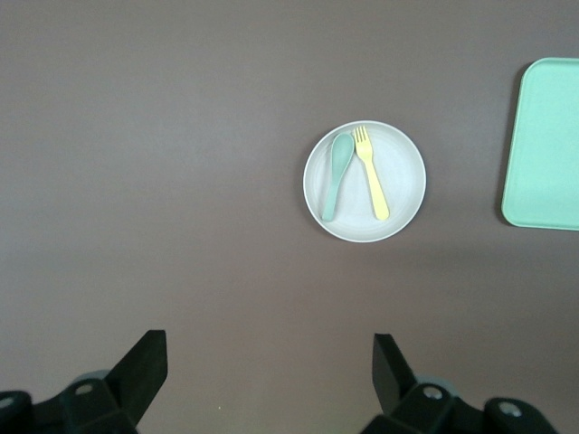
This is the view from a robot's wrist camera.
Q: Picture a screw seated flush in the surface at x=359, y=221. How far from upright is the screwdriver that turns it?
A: Around 10 deg
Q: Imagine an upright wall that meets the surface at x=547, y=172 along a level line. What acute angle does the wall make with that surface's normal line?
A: Around 5 deg
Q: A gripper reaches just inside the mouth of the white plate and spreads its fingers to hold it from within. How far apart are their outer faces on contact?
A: Around 19 centimetres
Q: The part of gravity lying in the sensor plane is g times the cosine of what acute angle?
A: Around 81 deg
